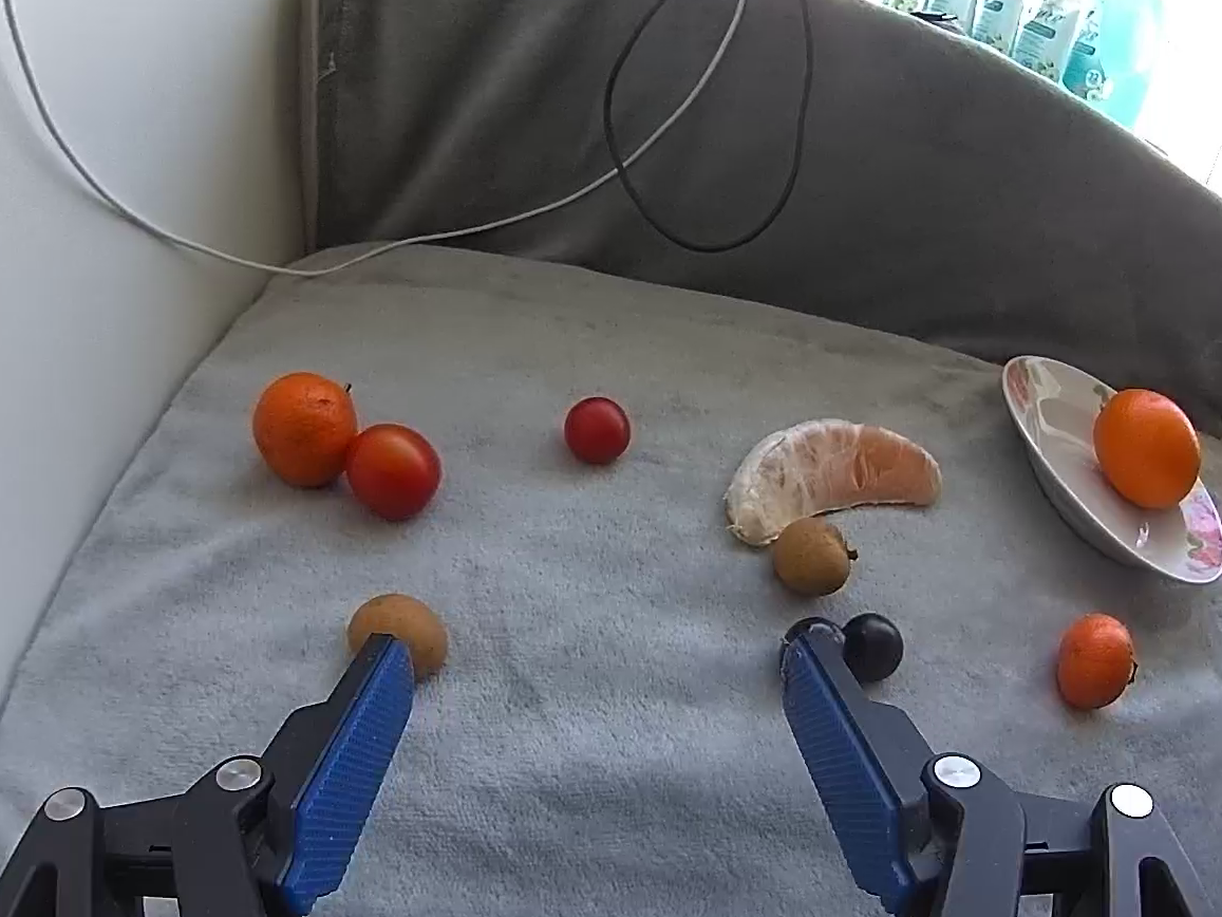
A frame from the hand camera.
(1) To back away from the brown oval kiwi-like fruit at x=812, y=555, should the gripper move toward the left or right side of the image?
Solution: left
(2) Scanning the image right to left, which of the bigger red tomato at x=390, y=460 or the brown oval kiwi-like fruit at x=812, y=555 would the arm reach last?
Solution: the bigger red tomato
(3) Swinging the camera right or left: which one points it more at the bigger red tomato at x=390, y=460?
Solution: left
